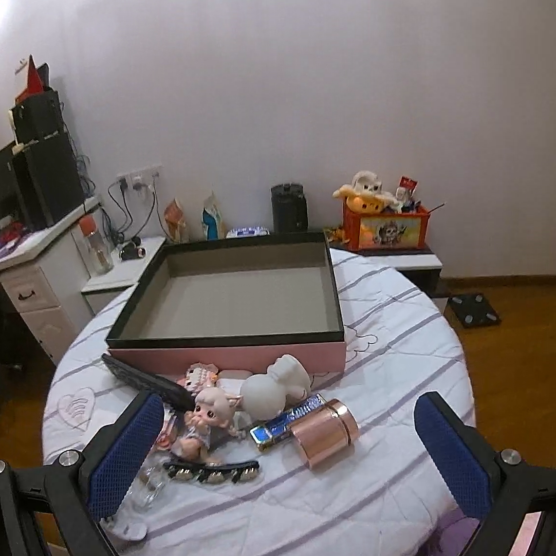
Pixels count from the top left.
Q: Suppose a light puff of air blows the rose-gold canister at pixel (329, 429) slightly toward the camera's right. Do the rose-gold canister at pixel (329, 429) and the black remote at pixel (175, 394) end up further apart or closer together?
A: further apart
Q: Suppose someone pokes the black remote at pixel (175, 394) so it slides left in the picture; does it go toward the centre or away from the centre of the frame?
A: away from the centre
